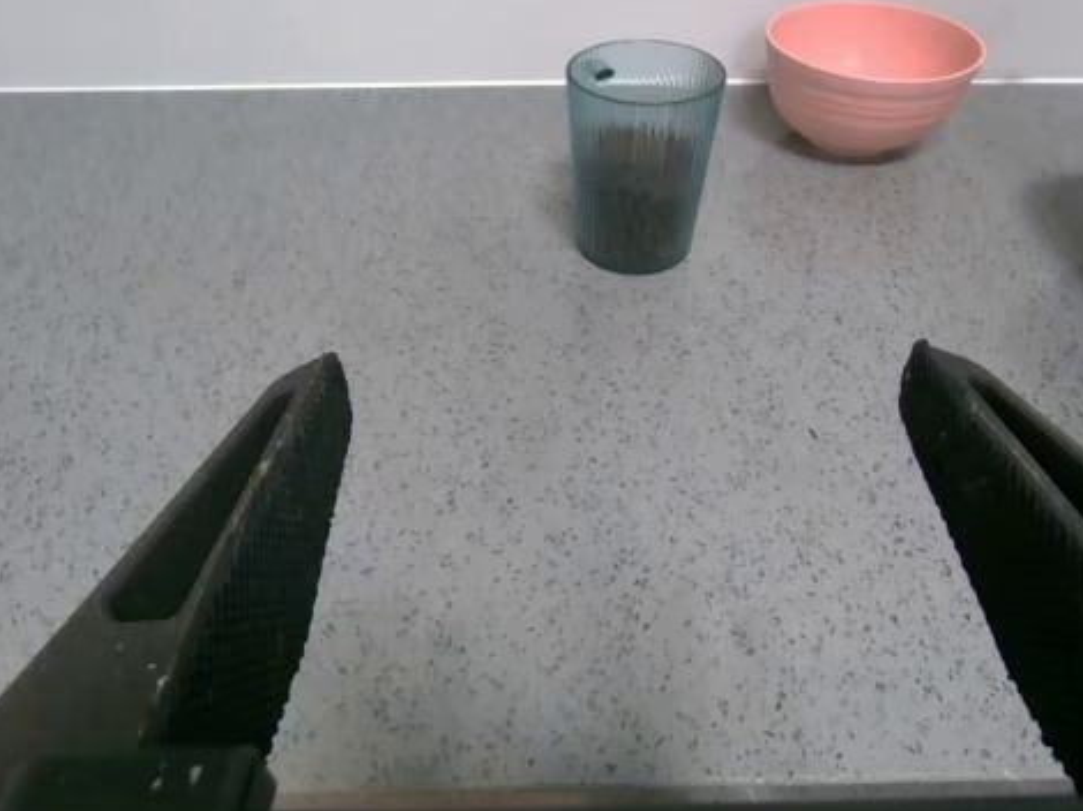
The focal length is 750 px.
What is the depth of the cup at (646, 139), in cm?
42.5
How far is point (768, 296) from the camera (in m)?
0.43
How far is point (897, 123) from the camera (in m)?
0.49
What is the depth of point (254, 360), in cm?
39.3
